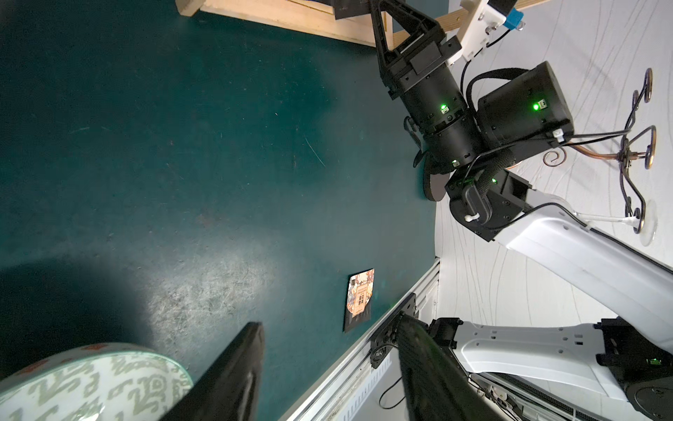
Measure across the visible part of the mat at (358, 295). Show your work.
True size ≈ 9.0 cm
Endpoints: (356, 325), (361, 271)
Size in pixels = √((361 - 356)² + (325 - 271)²) = 54 px
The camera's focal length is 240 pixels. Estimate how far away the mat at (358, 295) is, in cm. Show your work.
Depth = focal length × true size / size in pixels = 240 × 9.0 / 54 = 40.0 cm
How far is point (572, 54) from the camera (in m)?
0.501
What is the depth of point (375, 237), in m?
0.435
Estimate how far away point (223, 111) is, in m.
0.208
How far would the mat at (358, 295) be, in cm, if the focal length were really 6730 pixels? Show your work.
Depth = focal length × true size / size in pixels = 6730 × 9.0 / 54 = 1121.7 cm
